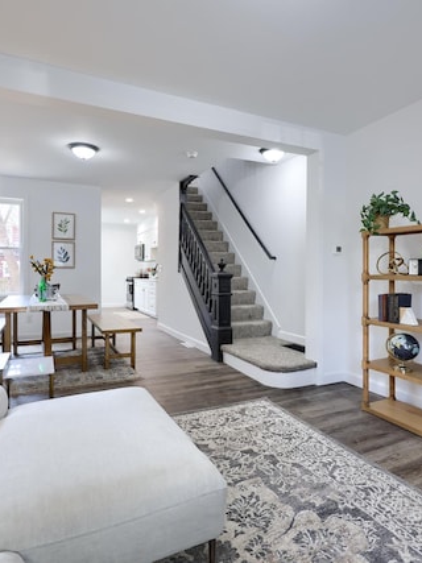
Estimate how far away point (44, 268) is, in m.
4.074
